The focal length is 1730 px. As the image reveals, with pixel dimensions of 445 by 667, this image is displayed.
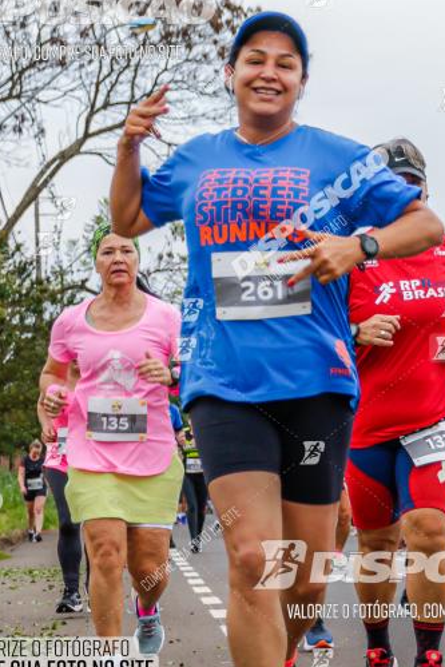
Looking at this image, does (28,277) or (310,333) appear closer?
(310,333)

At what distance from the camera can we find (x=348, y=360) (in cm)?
545

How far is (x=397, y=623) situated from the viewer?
1102 cm

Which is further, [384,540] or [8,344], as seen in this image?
[8,344]

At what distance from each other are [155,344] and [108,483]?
2.31 ft

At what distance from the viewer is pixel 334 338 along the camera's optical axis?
538 cm

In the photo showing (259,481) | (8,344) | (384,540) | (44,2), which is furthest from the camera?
(8,344)

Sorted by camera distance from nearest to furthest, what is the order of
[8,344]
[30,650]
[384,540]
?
[384,540], [30,650], [8,344]

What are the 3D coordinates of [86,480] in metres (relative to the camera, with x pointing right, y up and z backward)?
(-0.62, -0.67, -7.92)

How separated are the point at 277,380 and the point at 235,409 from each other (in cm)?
16

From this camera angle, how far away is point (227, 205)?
17.4ft

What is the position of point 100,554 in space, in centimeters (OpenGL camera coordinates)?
(-54, -98, -767)

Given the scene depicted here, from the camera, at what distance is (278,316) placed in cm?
526

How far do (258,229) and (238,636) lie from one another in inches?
48.6

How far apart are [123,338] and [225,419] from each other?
112 inches

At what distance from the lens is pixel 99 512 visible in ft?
25.5

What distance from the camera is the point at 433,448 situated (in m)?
7.15

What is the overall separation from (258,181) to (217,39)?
2683 cm

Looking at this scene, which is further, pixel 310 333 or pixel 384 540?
pixel 384 540

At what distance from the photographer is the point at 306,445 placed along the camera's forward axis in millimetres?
5339

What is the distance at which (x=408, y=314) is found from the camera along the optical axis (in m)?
7.36

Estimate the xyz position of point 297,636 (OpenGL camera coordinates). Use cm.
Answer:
(25, -100, -565)

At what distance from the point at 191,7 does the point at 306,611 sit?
1045 inches
